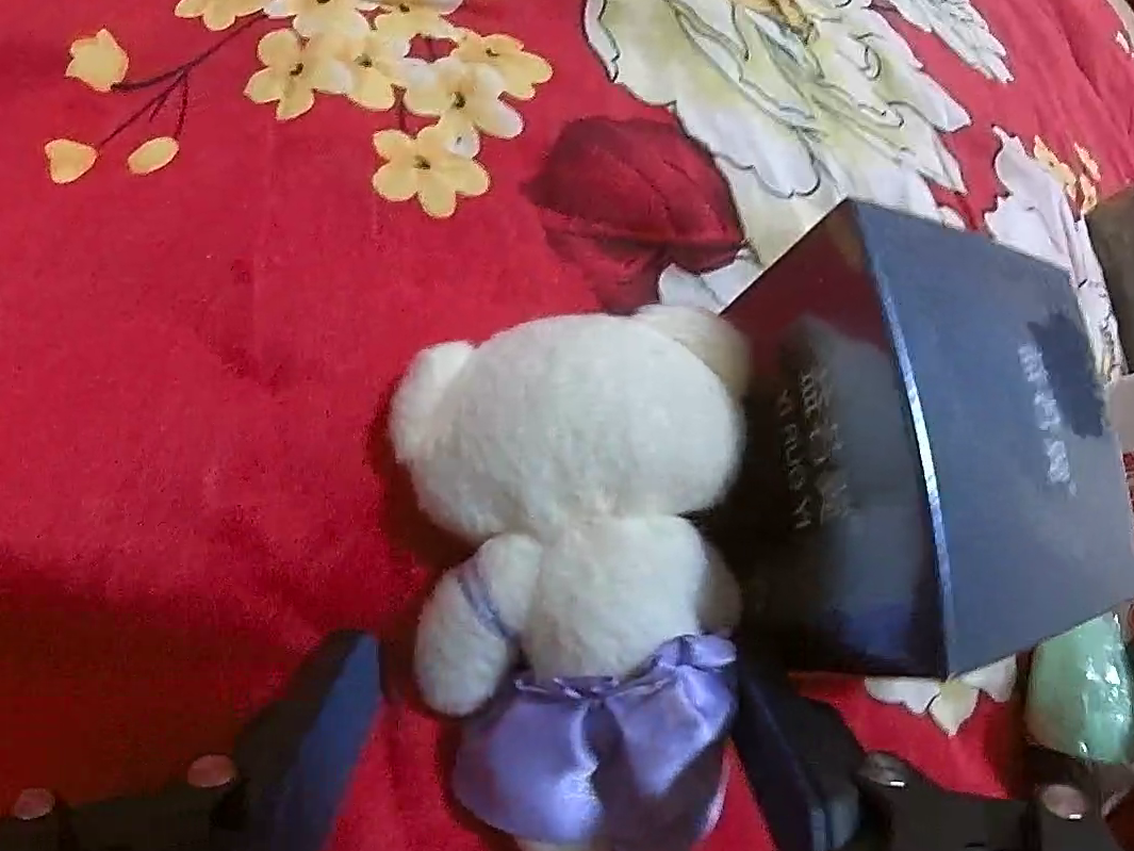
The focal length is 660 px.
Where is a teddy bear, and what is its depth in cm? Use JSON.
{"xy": [560, 443], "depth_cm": 9.4}
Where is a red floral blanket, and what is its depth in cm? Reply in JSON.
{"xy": [277, 68], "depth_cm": 11.7}
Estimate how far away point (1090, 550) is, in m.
0.089
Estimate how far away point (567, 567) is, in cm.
9.5
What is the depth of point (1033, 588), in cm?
8.2
